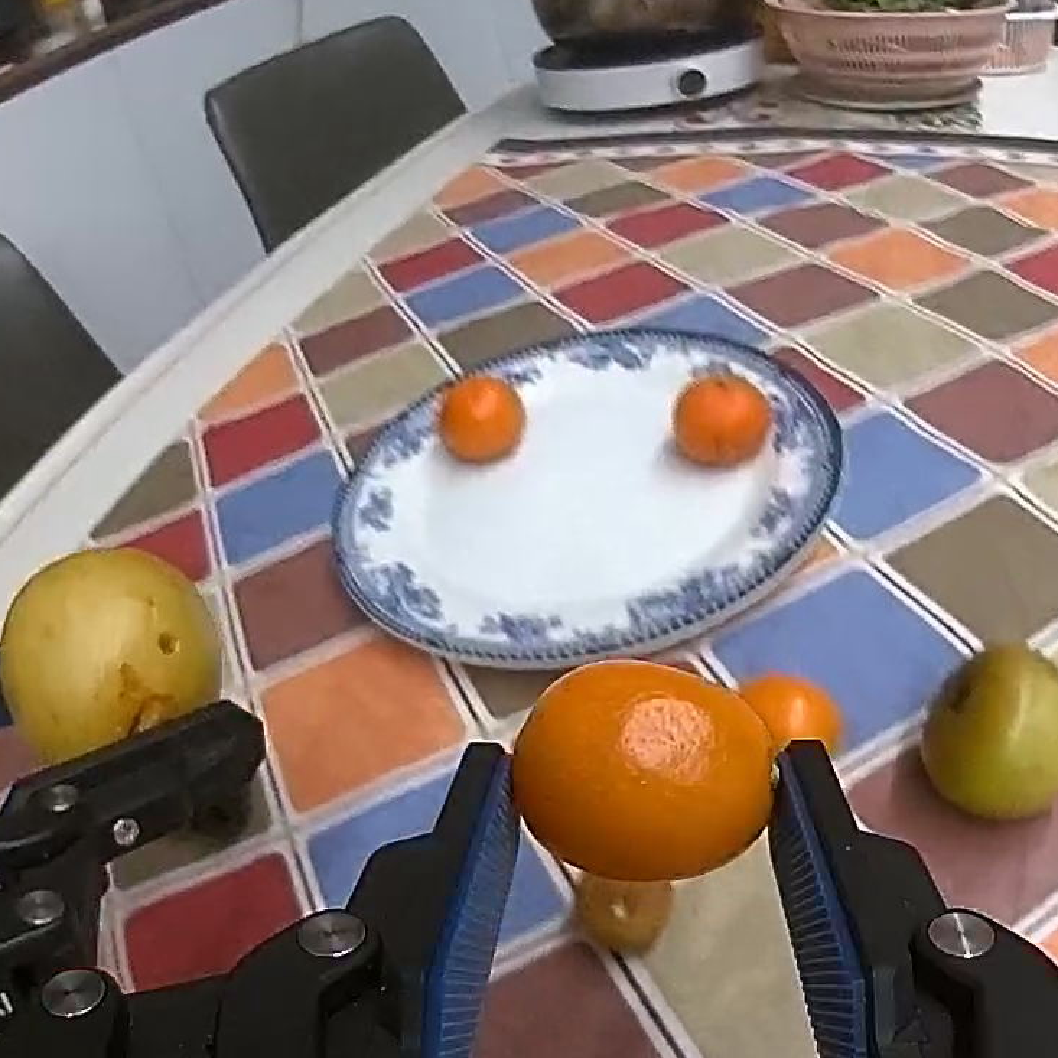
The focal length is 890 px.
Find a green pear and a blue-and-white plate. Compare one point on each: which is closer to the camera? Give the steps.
Green pear: at (1002, 742), depth ≈ 21.8 cm
Blue-and-white plate: at (593, 546), depth ≈ 35.4 cm
Depths: 21.8 < 35.4
Closer: green pear
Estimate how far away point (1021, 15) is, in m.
0.81
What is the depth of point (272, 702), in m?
0.32
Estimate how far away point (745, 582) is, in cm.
31.0
